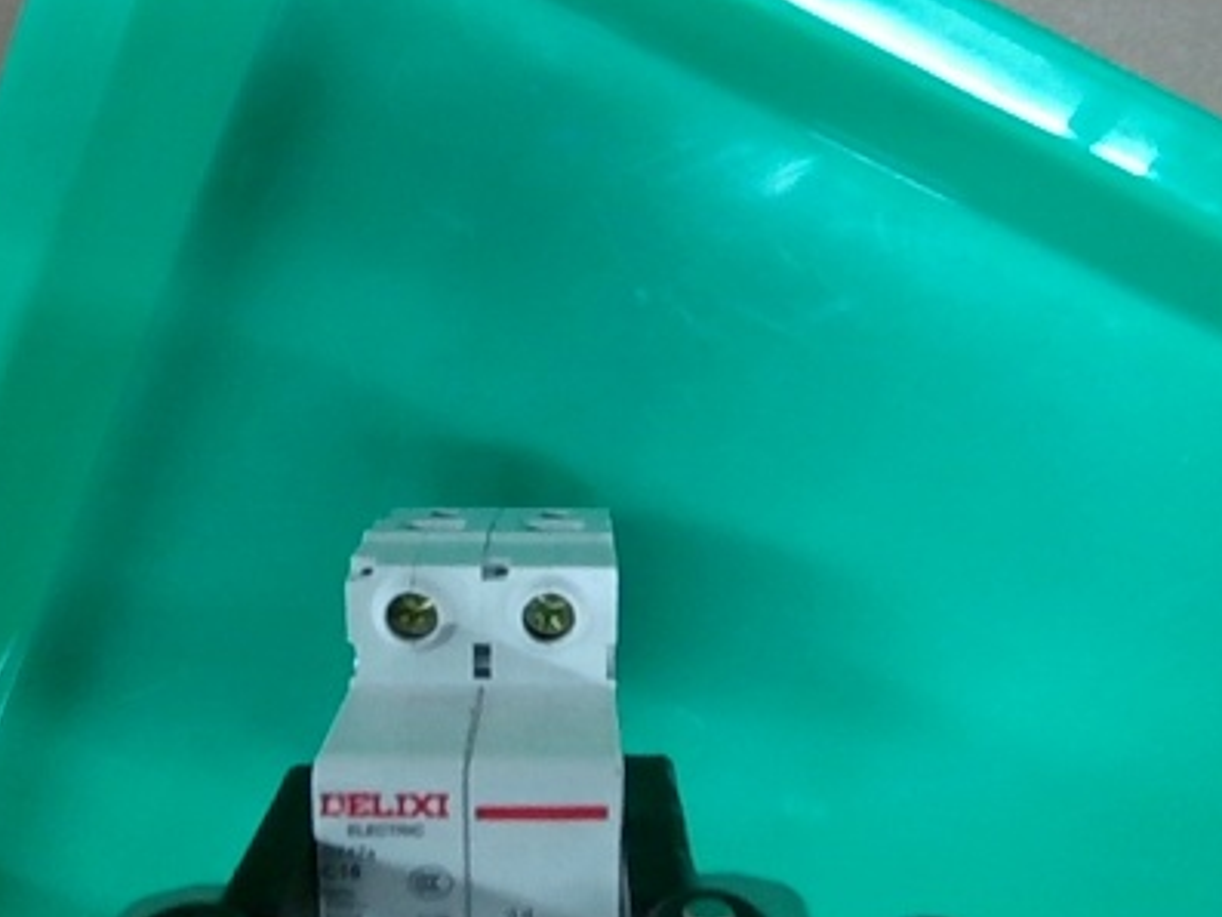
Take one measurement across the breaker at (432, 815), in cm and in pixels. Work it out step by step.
True span ~ 3.7 cm
Edge pixels: (315, 815), (620, 815)
Span in the image = 620 - 315 = 305 px
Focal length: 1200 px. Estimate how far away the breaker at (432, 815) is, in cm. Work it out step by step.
Depth = focal length * true span / span in the image = 1200 * 3.7 / 305 = 14.6 cm
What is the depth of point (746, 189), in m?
0.19
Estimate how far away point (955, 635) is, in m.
0.21
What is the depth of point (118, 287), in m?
0.19
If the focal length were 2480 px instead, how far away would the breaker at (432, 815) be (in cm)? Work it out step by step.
Depth = focal length * true span / span in the image = 2480 * 3.7 / 305 = 30.1 cm
